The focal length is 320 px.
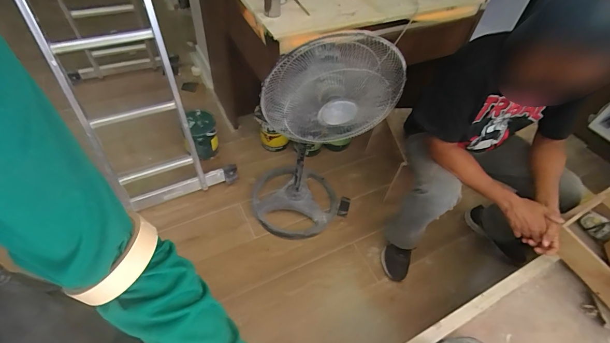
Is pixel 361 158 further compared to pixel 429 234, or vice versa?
pixel 361 158

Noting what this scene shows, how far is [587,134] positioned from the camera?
1.800 m

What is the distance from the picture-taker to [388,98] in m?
0.934

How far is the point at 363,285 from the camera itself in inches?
52.31

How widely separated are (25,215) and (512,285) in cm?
112.0

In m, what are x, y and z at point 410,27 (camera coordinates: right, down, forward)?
(0.383, -0.524, 1.164)

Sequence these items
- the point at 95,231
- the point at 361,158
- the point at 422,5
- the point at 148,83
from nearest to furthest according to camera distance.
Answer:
1. the point at 95,231
2. the point at 422,5
3. the point at 361,158
4. the point at 148,83

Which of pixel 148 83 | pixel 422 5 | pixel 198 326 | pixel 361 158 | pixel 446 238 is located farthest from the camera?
pixel 148 83

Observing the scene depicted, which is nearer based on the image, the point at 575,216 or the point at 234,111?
the point at 575,216

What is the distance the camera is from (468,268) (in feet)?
4.581

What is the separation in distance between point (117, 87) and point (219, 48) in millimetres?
957

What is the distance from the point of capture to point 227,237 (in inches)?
55.84

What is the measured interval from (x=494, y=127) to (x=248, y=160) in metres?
1.140

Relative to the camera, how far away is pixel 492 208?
4.768 feet

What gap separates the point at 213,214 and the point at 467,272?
1.160 m

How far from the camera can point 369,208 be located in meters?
1.588

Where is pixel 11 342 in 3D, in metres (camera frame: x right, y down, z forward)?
(-0.446, 0.260, 0.486)

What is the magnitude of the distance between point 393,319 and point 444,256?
0.388 m

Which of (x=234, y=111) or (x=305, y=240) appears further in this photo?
(x=234, y=111)

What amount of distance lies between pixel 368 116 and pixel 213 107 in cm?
129.0

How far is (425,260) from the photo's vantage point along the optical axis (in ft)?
4.727

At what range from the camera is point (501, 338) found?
2.928 feet

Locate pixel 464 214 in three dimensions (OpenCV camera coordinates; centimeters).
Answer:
(76.6, 20.8, 154.0)
